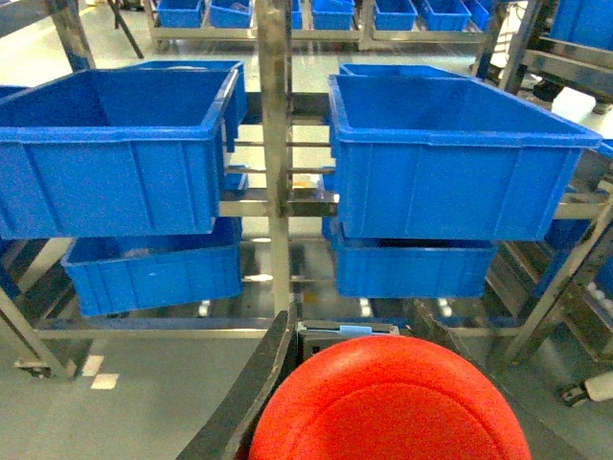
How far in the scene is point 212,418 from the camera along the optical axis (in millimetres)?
64

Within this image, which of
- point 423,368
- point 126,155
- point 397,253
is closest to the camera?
point 423,368

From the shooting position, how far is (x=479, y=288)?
107.0cm

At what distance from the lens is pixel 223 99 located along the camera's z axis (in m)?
0.645

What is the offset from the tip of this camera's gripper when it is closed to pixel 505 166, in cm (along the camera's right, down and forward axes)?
(25.3, -12.3, 42.8)

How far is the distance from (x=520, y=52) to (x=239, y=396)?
1.382 meters

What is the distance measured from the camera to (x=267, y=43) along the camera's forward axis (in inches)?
21.63

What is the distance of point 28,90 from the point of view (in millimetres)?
680

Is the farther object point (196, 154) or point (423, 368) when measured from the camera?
point (196, 154)

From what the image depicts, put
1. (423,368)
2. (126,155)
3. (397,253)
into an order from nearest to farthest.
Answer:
(423,368) → (126,155) → (397,253)

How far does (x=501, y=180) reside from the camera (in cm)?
54.1

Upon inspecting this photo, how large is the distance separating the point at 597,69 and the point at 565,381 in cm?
89.0

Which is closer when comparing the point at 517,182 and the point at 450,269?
the point at 517,182

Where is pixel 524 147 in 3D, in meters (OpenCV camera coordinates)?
(0.278, -0.122, 0.509)

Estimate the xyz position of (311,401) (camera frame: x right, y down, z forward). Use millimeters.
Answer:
(-1, 26, 62)

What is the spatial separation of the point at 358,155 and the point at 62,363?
3.532 ft

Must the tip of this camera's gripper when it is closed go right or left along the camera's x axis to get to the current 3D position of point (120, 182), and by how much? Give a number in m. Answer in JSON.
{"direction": "left", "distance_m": 0.281}

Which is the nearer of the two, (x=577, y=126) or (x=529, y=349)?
(x=577, y=126)

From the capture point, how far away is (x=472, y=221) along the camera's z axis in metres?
0.580

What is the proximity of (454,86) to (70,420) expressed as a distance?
132.9cm

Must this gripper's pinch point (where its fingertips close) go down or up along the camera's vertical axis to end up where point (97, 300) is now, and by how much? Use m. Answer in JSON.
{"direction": "down", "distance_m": 0.134}

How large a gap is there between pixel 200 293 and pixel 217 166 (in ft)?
1.694

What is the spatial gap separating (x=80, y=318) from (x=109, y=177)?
26.04 inches

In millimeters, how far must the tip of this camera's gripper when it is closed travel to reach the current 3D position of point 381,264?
942

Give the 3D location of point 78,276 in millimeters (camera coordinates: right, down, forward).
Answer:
(-571, 91, 923)

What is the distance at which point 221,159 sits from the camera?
26.26 inches

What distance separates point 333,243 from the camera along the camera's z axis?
1.105 m
